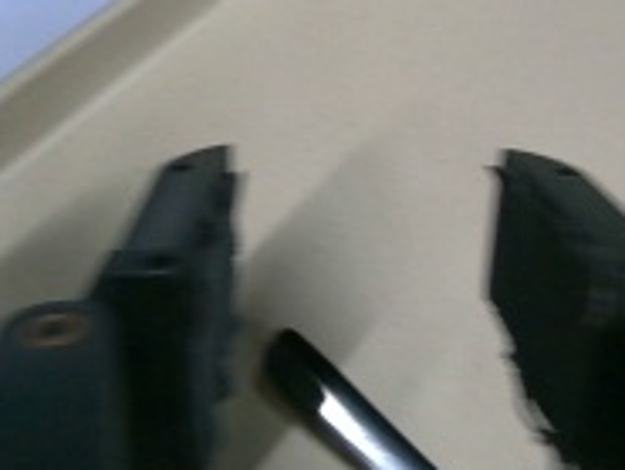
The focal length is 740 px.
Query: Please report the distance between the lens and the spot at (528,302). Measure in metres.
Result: ~0.092 m
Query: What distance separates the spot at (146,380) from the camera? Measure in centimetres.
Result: ~7.6 cm
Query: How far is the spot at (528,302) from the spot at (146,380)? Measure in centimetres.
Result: ~4.7 cm
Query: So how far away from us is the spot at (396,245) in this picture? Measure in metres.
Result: ~0.143 m
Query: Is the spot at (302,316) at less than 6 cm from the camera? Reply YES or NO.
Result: NO
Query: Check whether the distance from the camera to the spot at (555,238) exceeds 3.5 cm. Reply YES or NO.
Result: YES
